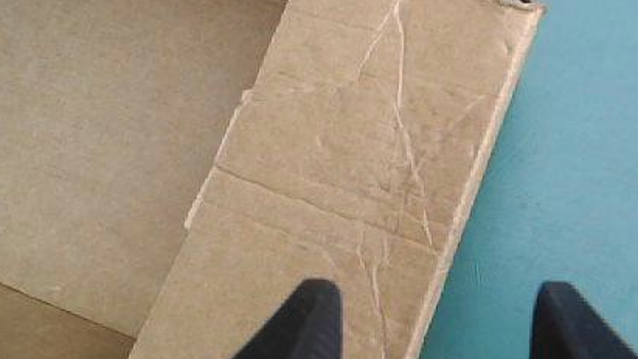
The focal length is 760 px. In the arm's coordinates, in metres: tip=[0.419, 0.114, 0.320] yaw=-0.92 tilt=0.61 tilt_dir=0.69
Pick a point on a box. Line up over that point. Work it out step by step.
Box: pixel (219, 90)
Where the gripper would land: (439, 328)
Offset right in the image ≈ -0.109 m
Offset up in the image ≈ 0.112 m
Image right, in the arm's axes = (cos(yaw), sin(yaw)) = (cos(-0.92), sin(-0.92)) = (0.606, -0.796)
Image up, in the arm's axes = (-sin(yaw), cos(yaw)) = (0.796, 0.606)
Move = offset right × image right + offset up × image up = -0.109 × (0.606, -0.796) + 0.112 × (0.796, 0.606) = (0.023, 0.155) m
Goal = tip + move = (0.419, 0.114) + (0.023, 0.155) = (0.442, 0.269) m
Length of the move = √(0.023² + 0.155²) = 0.157 m
Already lined up (within 0.02 m)? 0.157 ≥ 0.02, so no
